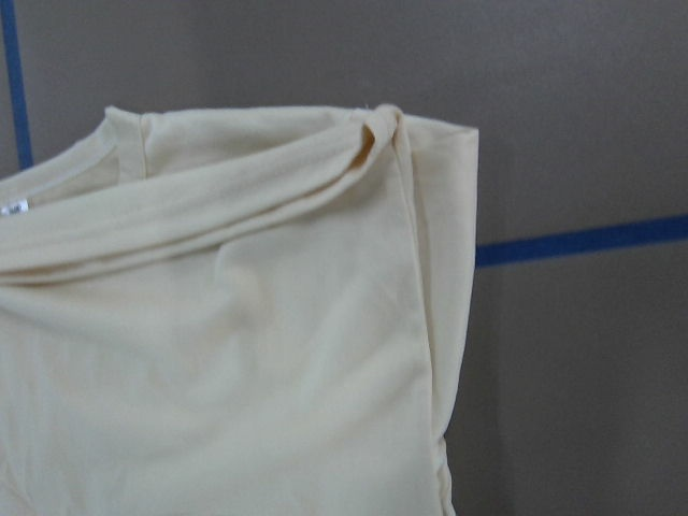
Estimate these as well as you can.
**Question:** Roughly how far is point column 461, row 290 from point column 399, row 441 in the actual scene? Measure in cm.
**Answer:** 7.4

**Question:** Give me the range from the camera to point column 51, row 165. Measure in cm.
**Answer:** 27.8

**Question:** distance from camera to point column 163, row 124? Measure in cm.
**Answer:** 25.9

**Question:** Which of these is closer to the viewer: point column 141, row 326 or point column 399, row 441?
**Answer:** point column 399, row 441

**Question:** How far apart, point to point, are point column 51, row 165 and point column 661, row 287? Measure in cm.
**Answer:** 31.1

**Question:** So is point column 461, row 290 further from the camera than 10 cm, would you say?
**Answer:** yep

